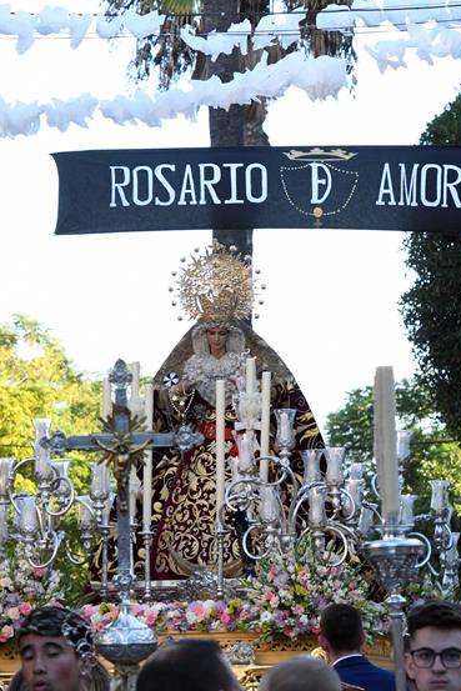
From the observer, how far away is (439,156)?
1168 centimetres

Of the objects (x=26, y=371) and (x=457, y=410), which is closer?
(x=457, y=410)

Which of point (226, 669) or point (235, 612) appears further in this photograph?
point (235, 612)

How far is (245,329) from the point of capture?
43.6ft

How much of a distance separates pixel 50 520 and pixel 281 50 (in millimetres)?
11904

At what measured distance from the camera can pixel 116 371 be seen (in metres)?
5.11

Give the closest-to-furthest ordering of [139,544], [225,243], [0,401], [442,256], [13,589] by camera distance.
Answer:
[13,589], [139,544], [225,243], [442,256], [0,401]

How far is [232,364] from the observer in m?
13.0

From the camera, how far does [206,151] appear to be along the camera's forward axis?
454 inches

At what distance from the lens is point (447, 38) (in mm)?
10476

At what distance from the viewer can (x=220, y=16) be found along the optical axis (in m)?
18.6

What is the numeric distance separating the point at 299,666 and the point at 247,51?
7.05 m

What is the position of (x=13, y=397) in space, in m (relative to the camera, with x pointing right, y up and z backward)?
(-4.77, -1.15, -41.81)

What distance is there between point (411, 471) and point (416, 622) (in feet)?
109

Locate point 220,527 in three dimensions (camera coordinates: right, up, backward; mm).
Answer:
(-57, -1045, -10940)

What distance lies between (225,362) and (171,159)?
2.04m

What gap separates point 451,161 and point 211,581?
3036mm

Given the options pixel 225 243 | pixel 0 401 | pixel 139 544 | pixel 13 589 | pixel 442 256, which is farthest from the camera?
pixel 0 401

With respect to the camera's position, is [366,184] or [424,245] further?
[424,245]

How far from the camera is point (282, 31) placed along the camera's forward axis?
10576 mm

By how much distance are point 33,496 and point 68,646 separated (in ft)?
18.1

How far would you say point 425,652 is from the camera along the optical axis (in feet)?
16.3

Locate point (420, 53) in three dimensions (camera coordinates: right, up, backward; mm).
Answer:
(1055, 1623, -10554)
